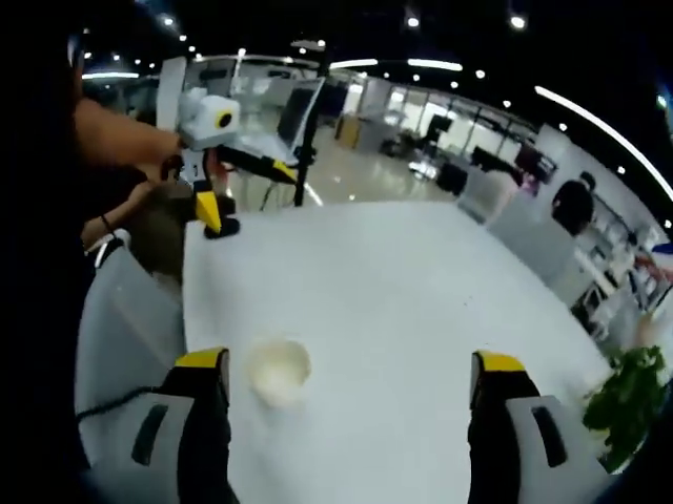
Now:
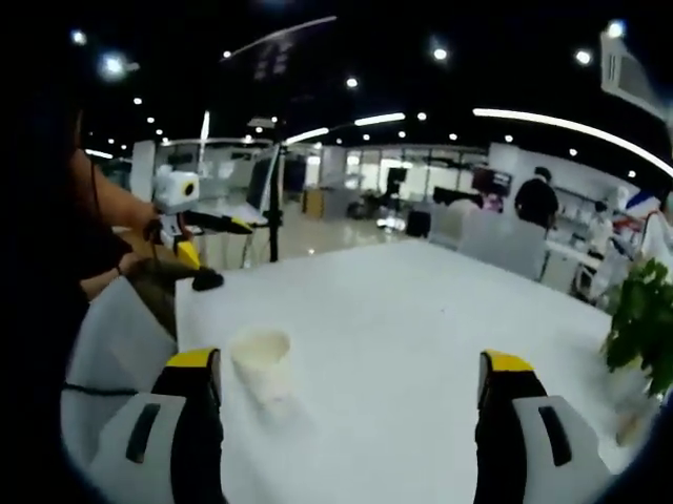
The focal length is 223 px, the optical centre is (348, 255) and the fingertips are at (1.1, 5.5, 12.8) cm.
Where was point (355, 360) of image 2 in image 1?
[369, 350]
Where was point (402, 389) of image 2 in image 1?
[408, 390]
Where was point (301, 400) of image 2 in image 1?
[309, 393]
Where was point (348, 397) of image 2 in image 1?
[355, 393]
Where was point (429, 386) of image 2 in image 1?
[434, 392]
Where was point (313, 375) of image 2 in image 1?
[324, 363]
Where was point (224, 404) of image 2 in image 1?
[232, 404]
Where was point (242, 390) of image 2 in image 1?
[252, 388]
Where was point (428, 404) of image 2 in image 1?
[429, 410]
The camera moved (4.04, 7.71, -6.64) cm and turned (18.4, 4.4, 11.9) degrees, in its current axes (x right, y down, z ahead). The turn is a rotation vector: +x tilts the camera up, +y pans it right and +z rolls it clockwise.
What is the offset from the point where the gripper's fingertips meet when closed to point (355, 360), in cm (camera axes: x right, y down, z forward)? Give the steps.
Same point in image 1: (369, 350)
Lens distortion: small
Corrected for the turn = (369, 350) rotated by (-18.4, -4.4, -11.9) degrees = (386, 443)
Parallax in y = 443 - 360 = 83 px
Pixels from centre = 443 - 255 = 188 px
Depth = (focal length × move down - pixels from centre × move ahead) / parallax = (223 × 7.71 - 188 × (-6.64)) / 83 = (1719.33 - (-1248.32)) / 83 = 2967.65 / 83 = 35.8 cm
Right of the camera ≈ 1.4 cm
Down from the camera ≈ 18.4 cm
From the fingertips = (right, down, depth) - fingertips = (1.4, 18.4, 35.8) - (1.1, 5.5, 12.8) = (0.3, 12.9, 23.0) cm
Between the fingers? no
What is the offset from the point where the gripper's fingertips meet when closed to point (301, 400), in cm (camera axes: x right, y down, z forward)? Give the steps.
Same point in image 1: (309, 393)
Lens distortion: large, but it mostly cancels out here
Corrected for the turn = (309, 393) rotated by (-18.4, -4.4, -11.9) degrees = (324, 535)
Parallax in y = 535 - 400 = 135 px
Pixels from centre = 535 - 255 = 280 px
Depth = (focal length × move down - pixels from centre × move ahead) / parallax = (223 × 7.71 - 280 × (-6.64)) / 135 = (1719.33 - (-1859.2)) / 135 = 3578.53 / 135 = 26.5 cm
Right of the camera ≈ -6.7 cm
Down from the camera ≈ 20.8 cm
From the fingertips = (right, down, depth) - fingertips = (-6.7, 20.8, 26.5) - (1.1, 5.5, 12.8) = (-7.8, 15.3, 13.7) cm
Between the fingers? no
